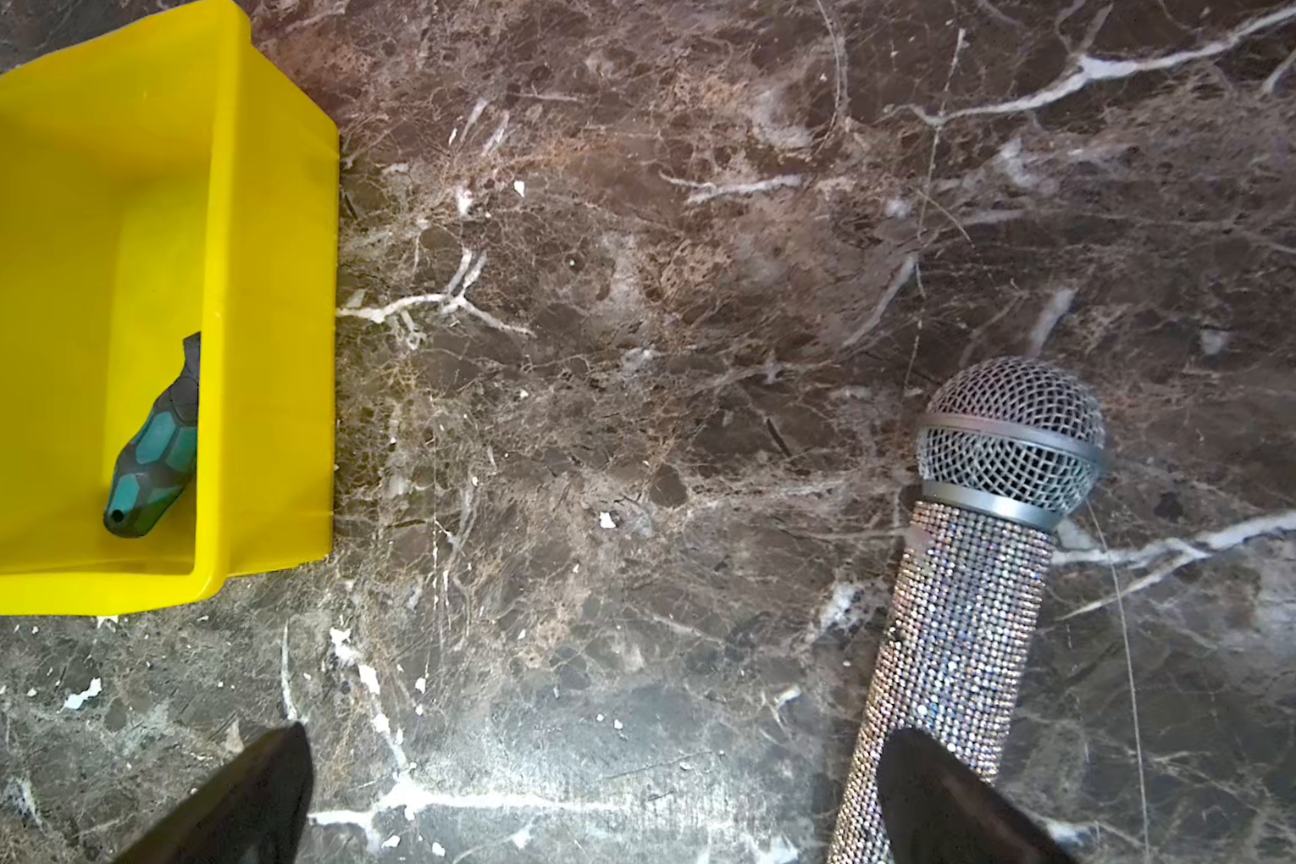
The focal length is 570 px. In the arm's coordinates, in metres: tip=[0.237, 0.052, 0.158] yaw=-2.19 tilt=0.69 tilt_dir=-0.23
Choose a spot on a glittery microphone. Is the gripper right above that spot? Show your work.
Glittery microphone: pixel (997, 524)
Going straight down, the gripper lands at: (693, 619)
Offset right in the picture ≈ 0.097 m
Offset up in the picture ≈ 0.035 m
Picture right, in the arm's axes = (cos(yaw), sin(yaw)) = (cos(-2.19), sin(-2.19)) = (-0.580, -0.814)
Picture up, in the arm's axes = (-sin(yaw), cos(yaw)) = (0.814, -0.580)
Move = offset right × picture right + offset up × picture up = 0.097 × (-0.580, -0.814) + 0.035 × (0.814, -0.580) = (-0.028, -0.099) m
Target = tip + move = (0.237, 0.052) + (-0.028, -0.099) = (0.209, -0.047) m
Distance to move = √((-0.028)² + (-0.099)²) = 0.103 m
Lined up (within 0.02 m)? 0.103 ≥ 0.02, so no
